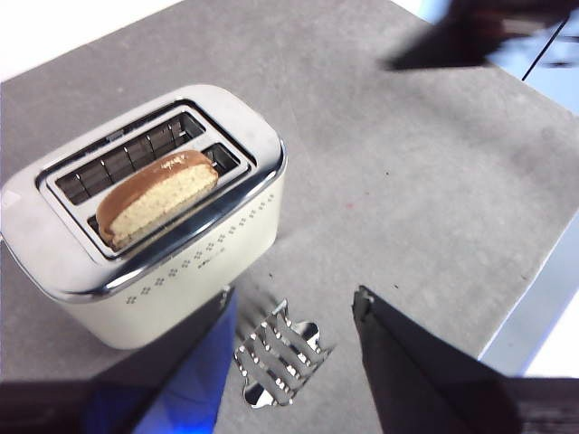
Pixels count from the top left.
Input: Alignment to the rack seen at (278, 357), two components please: lateral and vertical. (Unit: mm) No need to be exact. Say it as you would aloud.
Output: Left twenty-one millimetres; down two hundred fifty-one millimetres
Input: Along the approach axis only, how far from the fingertips to the rack seen at (278, 357) in mm? No need to be exact. Say it as you would aloud.
Output: Two hundred seventy-nine millimetres
